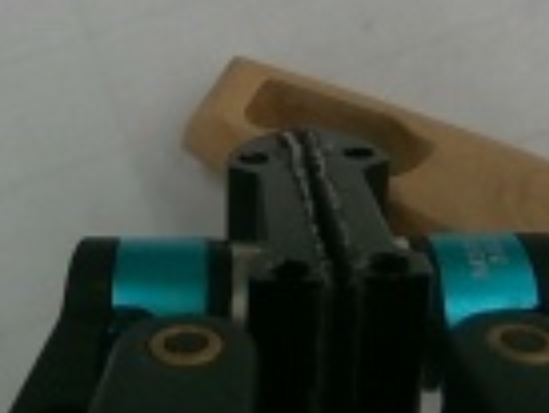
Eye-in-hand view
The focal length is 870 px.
Operator: how much further back is point x=150, y=222 compared to point x=174, y=402
Robot: roughly 5.3cm
Operator: Tell me the distance between the camera and point x=106, y=34.
Robot: roughly 12.6cm
Operator: What's the camera's distance to point x=214, y=82?
Robot: roughly 12.3cm
